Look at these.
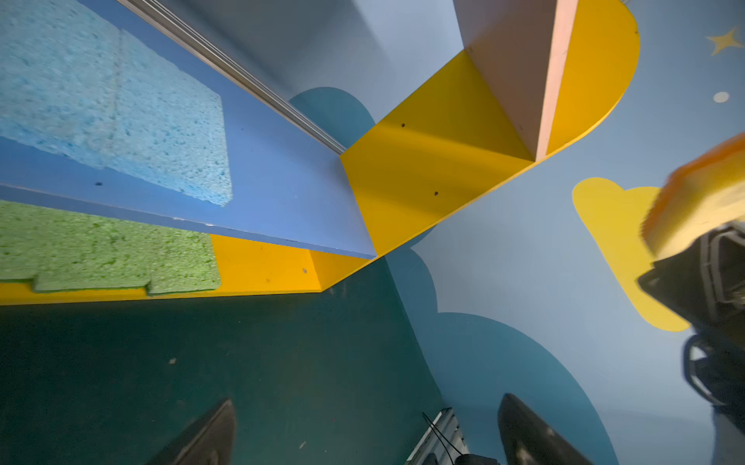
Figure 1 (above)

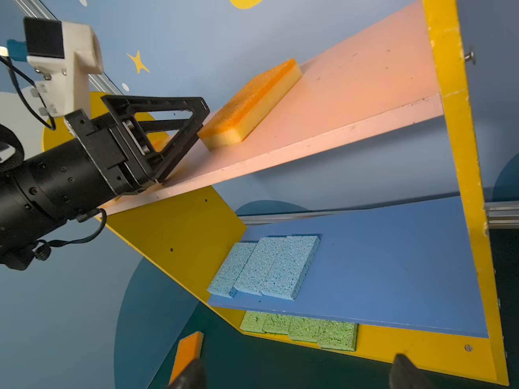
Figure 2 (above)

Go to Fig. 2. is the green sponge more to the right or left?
right
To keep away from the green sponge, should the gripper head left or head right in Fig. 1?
right
